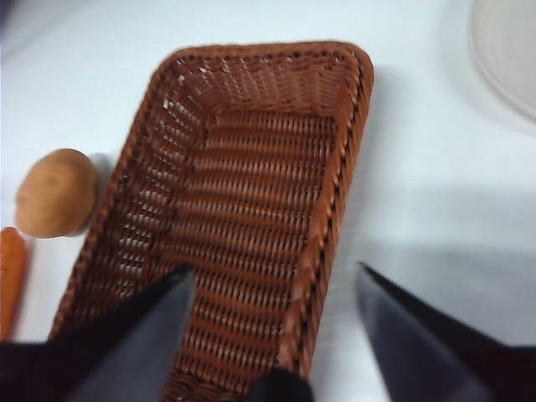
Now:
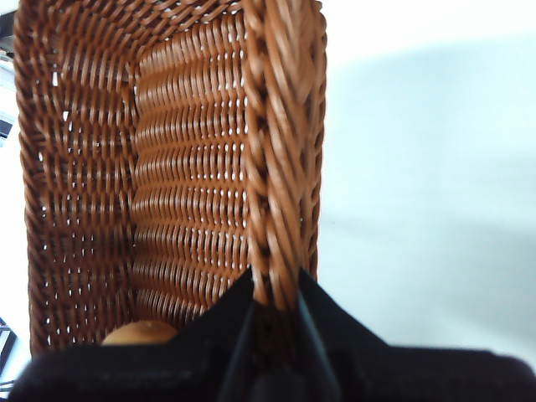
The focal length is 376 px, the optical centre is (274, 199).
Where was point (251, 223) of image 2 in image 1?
moved
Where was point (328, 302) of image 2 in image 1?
on the gripper
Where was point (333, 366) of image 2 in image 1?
on the gripper
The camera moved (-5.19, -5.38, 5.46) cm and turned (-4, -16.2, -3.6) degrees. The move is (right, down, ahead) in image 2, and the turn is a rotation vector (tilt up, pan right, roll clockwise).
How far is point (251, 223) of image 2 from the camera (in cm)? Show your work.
In image 1: it moved, so can't triangulate
Depth: about 10.9 cm
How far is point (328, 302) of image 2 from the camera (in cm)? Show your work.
In image 1: it moves with the camera, so can't triangulate
Depth: about 10.0 cm
